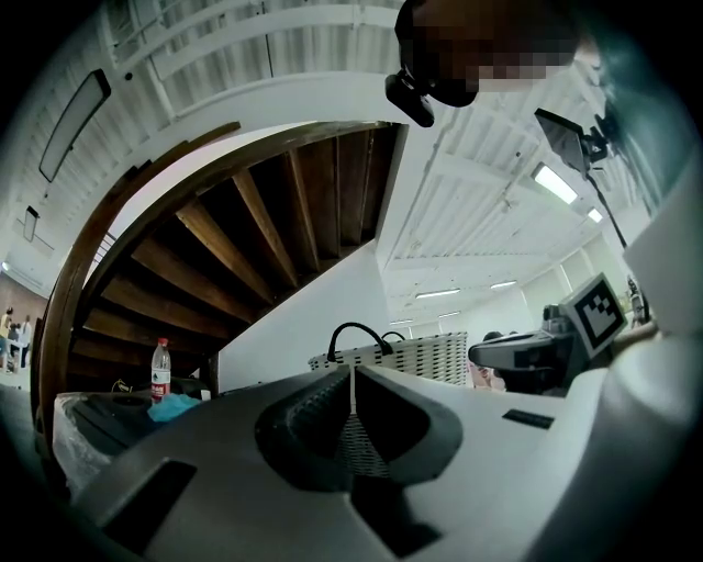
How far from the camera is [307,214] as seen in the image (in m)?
1.07

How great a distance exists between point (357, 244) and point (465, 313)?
5873 mm

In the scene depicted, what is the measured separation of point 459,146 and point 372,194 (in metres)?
0.90

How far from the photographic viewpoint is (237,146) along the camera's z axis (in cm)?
57.0

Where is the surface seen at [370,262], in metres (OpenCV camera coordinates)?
(0.233, -0.238, 1.873)

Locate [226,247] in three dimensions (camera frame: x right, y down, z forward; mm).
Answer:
(-721, -213, 830)

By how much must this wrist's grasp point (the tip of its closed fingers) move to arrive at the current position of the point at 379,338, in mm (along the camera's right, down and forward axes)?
(48, 51, 194)

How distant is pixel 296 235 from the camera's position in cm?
117.1

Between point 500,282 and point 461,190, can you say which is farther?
point 500,282

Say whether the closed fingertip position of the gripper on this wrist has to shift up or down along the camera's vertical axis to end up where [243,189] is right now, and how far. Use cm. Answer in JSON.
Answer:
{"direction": "up", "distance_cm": 48.7}

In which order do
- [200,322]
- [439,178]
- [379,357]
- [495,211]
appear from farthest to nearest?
[495,211] → [439,178] → [200,322] → [379,357]

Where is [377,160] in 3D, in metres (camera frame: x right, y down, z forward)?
(0.212, -0.968, 1.121)

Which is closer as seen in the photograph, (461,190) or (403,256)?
(461,190)

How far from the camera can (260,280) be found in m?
1.30

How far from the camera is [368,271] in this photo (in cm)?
183.7

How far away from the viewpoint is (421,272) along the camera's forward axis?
2.92 meters

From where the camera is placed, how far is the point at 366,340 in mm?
1548

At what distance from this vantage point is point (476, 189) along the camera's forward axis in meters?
1.45

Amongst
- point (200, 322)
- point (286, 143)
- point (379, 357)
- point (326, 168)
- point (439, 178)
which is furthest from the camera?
point (439, 178)

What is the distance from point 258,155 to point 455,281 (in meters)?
4.26

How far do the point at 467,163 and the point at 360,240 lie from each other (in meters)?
1.36

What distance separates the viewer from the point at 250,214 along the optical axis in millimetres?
736

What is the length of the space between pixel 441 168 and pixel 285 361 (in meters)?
2.14

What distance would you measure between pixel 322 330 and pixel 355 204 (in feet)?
3.92

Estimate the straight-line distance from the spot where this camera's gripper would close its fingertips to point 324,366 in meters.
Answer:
0.29

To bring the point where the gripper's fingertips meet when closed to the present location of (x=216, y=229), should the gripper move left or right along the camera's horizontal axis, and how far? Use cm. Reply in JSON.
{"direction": "left", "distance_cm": 72.1}

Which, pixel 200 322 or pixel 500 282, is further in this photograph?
pixel 500 282
